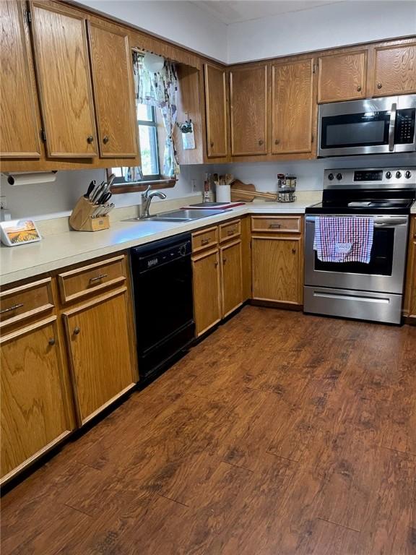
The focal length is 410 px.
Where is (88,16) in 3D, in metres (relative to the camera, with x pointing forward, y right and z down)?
(2.28, -0.66, -1.45)

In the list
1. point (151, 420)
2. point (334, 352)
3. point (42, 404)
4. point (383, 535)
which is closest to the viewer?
point (383, 535)

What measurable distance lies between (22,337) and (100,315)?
470 mm

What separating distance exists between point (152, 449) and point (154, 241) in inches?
45.1

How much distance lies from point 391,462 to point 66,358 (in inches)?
60.6

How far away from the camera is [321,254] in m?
3.35

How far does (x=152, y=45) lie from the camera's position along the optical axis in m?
2.80

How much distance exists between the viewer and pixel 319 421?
2.13m

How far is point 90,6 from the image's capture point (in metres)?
2.25

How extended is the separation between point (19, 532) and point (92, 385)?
70 cm

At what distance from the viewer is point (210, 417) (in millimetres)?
2205

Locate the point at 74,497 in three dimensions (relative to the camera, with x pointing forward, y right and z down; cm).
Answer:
(170, -55, 91)

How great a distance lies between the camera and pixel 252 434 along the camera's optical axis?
205 centimetres

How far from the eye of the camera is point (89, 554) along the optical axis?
4.71 feet

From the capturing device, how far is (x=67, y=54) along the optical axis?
217 cm

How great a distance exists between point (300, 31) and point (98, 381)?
3.19m

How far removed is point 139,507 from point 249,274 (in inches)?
96.3

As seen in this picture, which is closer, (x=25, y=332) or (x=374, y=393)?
(x=25, y=332)

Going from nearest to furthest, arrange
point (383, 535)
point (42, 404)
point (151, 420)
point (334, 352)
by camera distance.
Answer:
point (383, 535), point (42, 404), point (151, 420), point (334, 352)

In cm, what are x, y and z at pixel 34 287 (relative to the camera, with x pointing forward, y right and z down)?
(173, -73, 4)

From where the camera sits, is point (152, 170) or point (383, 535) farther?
point (152, 170)

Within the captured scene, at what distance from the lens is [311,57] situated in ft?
11.3

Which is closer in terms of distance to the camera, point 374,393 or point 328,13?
point 374,393
